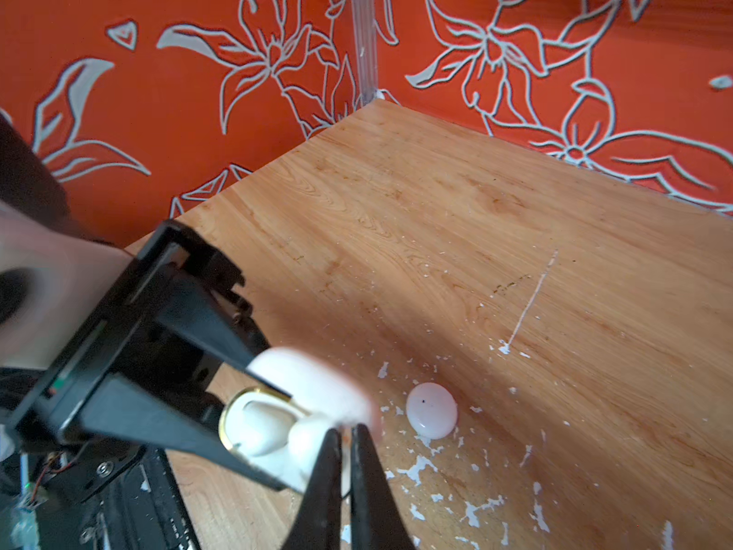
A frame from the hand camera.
The distance from the camera to the spot at pixel (608, 493) comes out to 0.28 m.
Relative to the camera, the spot at pixel (526, 239) sits at a depth of 0.46 m.
The distance from the camera to the spot at pixel (279, 79) exceeds that to the spot at pixel (7, 174) by 0.52 m.
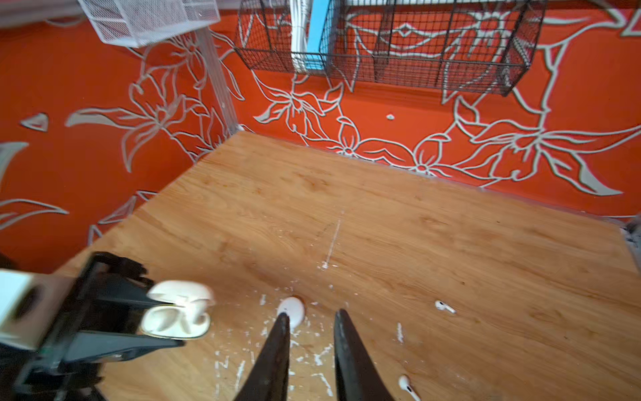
The distance from the camera to the spot at pixel (277, 43) comes out to 0.64 m.
Relative to the camera, the spot at pixel (349, 39) sits at a depth of 0.56 m.
The distance from the camera to the spot at pixel (268, 27) exceeds that to the spot at pixel (163, 26) by 0.11 m.
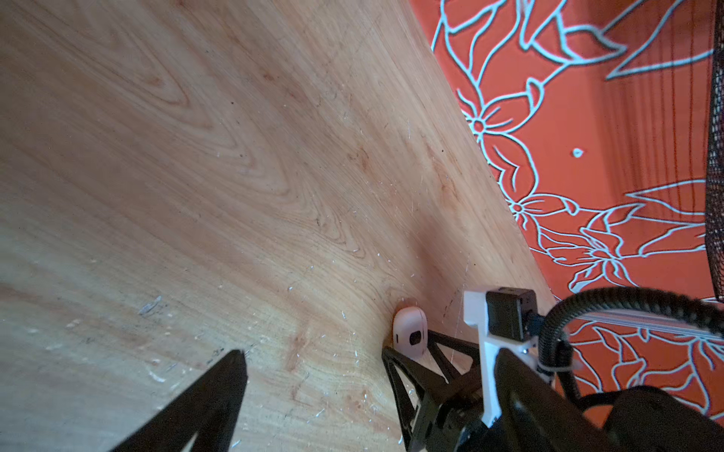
The distance from the camera to the spot at pixel (105, 353) comes out to 0.14 m.
Relative to the camera, the spot at pixel (283, 234) sits at a depth of 0.21 m.
The distance from the camera to the spot at pixel (336, 212) exceeds that to the spot at pixel (439, 408) by 0.06 m.
